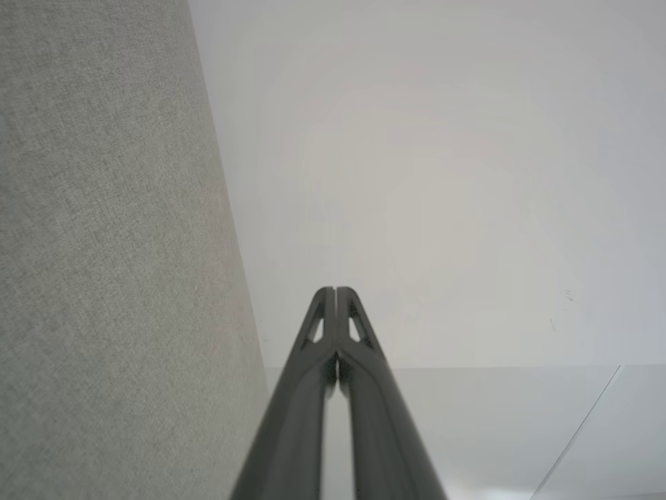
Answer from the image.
> Tell me: the spot at pixel x=14, y=67 or the spot at pixel x=72, y=121, which is nearer the camera?
1) the spot at pixel x=72, y=121 2) the spot at pixel x=14, y=67
2) the spot at pixel x=14, y=67
> Between the spot at pixel x=120, y=194 and the spot at pixel x=14, y=67, how far is it?
1) 6.9 centimeters 2) 14.2 centimeters 3) 29.1 centimeters
1) 6.9 centimeters
> The spot at pixel x=63, y=304 or the spot at pixel x=120, y=194, which one's closer?
1) the spot at pixel x=120, y=194 2) the spot at pixel x=63, y=304
2) the spot at pixel x=63, y=304
